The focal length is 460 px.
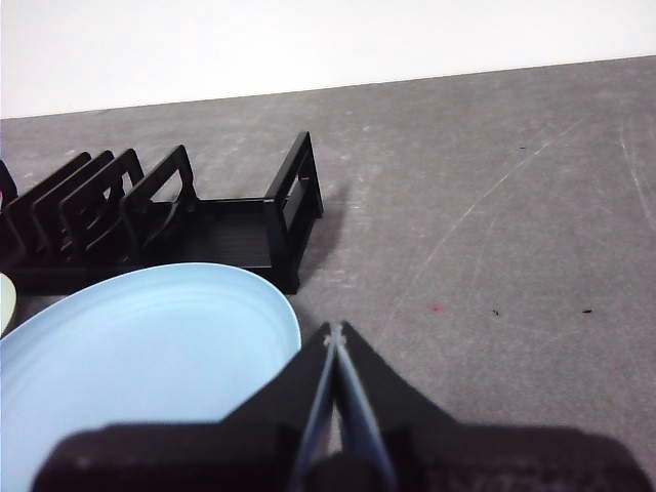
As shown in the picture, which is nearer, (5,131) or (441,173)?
(441,173)

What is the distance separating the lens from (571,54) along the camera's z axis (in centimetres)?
68.9

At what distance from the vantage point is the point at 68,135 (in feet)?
2.41

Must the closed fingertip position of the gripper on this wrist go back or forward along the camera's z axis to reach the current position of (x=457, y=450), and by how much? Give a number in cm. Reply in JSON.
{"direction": "back", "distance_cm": 6.9}

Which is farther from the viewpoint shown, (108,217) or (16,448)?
(108,217)

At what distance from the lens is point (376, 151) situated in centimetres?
52.8

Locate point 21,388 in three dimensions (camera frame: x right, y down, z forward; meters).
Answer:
(-0.197, 0.090, 0.289)

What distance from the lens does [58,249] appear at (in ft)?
1.19

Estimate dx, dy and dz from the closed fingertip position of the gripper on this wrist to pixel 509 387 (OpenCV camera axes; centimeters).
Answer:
(9.2, 4.7, 12.4)

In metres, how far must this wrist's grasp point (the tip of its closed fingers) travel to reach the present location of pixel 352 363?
0.02

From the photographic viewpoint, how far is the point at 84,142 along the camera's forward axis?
693 millimetres

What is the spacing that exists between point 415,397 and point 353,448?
20mm

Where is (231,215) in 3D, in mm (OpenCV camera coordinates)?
(-98, -27, 432)

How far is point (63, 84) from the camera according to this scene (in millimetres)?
834

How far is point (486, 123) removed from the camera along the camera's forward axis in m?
0.55

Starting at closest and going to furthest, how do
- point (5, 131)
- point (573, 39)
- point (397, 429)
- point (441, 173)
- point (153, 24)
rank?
point (397, 429)
point (441, 173)
point (573, 39)
point (153, 24)
point (5, 131)

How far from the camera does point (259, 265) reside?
1.105 ft

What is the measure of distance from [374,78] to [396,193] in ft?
1.25

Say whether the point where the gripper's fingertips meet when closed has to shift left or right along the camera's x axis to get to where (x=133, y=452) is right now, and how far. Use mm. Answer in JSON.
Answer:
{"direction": "left", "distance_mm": 24}

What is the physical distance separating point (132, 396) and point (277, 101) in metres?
0.56

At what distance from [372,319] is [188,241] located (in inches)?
7.63

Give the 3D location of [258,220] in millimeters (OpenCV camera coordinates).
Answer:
(-70, -22, 420)

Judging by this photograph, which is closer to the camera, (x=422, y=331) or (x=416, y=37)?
(x=422, y=331)

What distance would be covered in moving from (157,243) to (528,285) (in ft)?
0.93

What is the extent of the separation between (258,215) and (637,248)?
301 millimetres

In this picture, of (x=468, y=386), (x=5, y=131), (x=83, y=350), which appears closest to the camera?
(x=468, y=386)

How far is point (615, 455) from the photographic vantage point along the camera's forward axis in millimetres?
54
